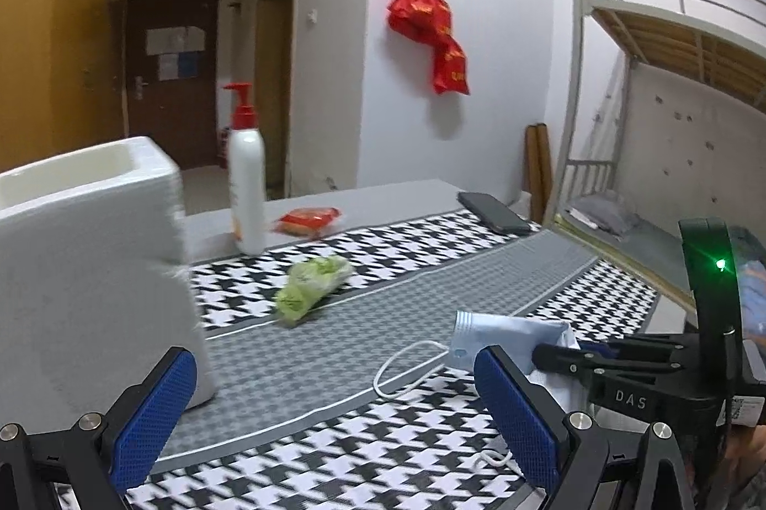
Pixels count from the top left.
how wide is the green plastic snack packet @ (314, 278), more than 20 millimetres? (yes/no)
yes
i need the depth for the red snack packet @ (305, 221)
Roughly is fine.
Looks like 441 millimetres.
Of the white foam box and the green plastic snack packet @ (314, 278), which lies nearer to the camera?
The white foam box is in front.
